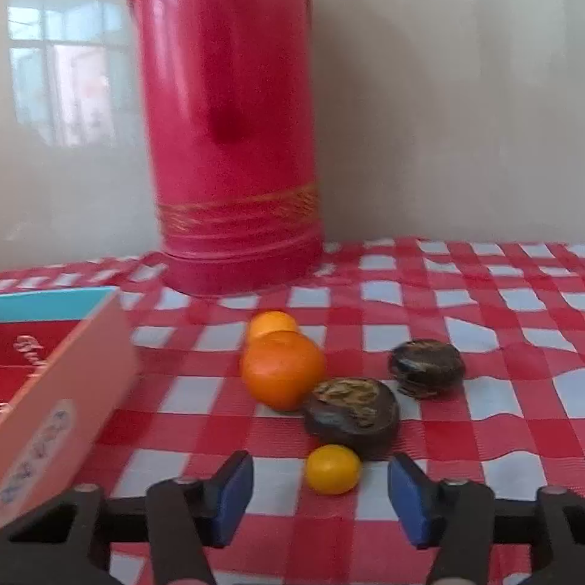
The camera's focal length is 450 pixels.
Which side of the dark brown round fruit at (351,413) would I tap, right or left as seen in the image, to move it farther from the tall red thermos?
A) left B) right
A
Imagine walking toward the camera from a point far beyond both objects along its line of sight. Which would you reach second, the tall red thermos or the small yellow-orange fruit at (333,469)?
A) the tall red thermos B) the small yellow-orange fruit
B
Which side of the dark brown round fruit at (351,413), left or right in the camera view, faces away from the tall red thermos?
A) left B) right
B
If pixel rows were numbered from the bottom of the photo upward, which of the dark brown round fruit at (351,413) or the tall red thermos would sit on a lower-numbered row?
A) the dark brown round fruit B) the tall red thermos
A
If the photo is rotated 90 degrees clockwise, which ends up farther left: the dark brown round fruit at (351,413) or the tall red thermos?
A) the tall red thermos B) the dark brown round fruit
B
